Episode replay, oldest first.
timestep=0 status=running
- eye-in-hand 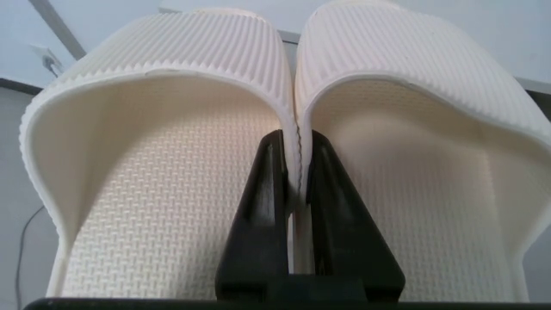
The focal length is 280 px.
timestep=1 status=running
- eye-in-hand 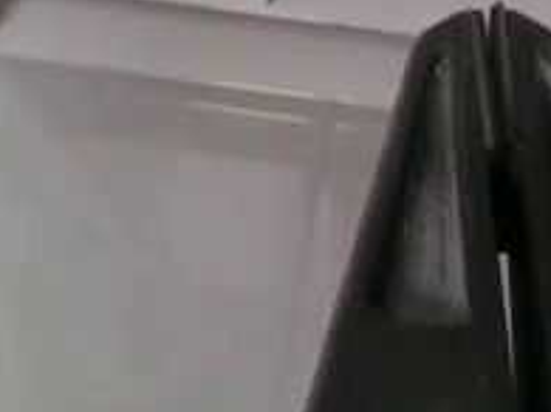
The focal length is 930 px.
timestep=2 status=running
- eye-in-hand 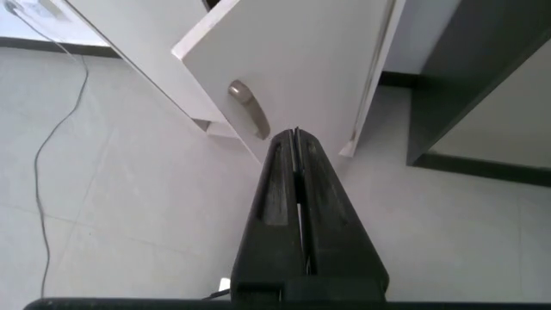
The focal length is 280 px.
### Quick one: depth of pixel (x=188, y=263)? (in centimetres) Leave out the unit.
89.5

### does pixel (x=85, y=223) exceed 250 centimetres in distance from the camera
nope

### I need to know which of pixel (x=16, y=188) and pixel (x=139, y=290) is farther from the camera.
pixel (x=16, y=188)

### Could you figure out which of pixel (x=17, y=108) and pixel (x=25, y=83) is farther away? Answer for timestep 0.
pixel (x=17, y=108)

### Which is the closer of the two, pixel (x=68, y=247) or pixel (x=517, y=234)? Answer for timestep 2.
pixel (x=517, y=234)

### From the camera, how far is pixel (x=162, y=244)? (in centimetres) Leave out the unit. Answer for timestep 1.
72.5

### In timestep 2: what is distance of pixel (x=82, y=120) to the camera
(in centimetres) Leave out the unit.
112.7

